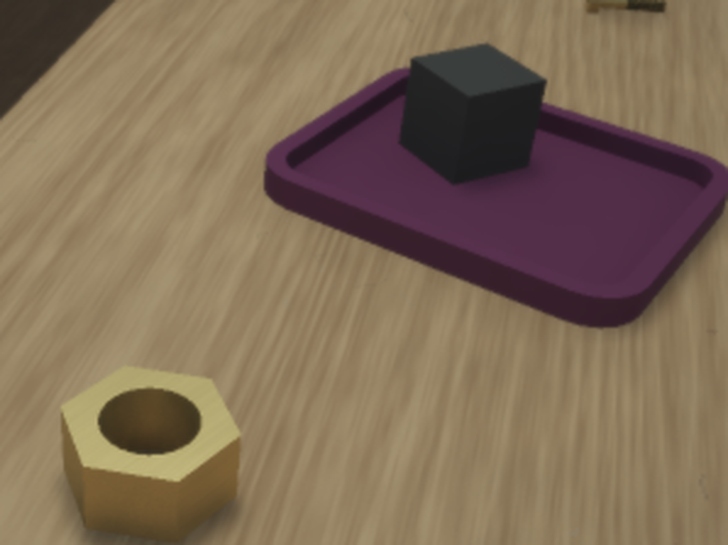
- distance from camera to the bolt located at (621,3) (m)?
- 0.59 metres
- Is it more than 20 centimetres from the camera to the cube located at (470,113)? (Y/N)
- Y
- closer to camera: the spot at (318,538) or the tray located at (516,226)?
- the spot at (318,538)
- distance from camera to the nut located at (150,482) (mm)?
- 274 millimetres
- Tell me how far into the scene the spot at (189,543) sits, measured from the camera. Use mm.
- 284 millimetres
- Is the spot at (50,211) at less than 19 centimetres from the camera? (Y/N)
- N
